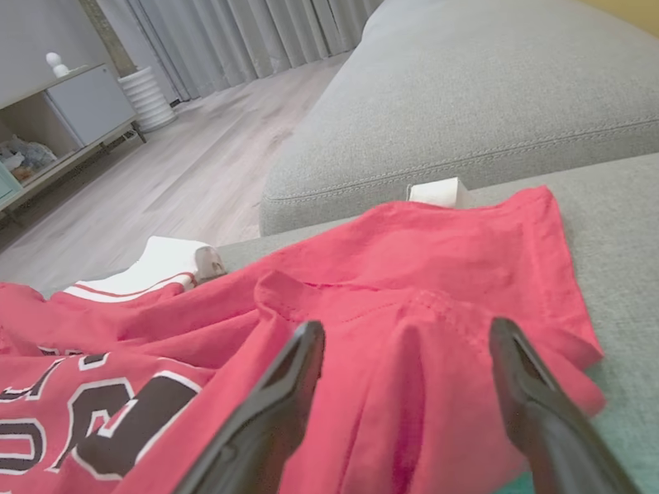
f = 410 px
How much more distant from the viewpoint is pixel (x=65, y=67) than pixel (x=150, y=211)? Tell me briefly.
Pixel (x=65, y=67) sits 1.0 m further back.
How much more distant from the viewpoint is pixel (x=255, y=56) than pixel (x=370, y=429)? Tell me briefly.
Pixel (x=255, y=56) sits 3.4 m further back.
How much more distant from the viewpoint is pixel (x=145, y=149) than pixel (x=89, y=453)? Tell me briefly.
Pixel (x=145, y=149) sits 2.6 m further back.
How much distance separates the camera from pixel (x=383, y=447)? Tell me briefly.
Maybe 0.1 m.
Can you estimate how far pixel (x=255, y=56) is from pixel (x=145, y=149)? Tell me briefly.
roughly 1.3 m
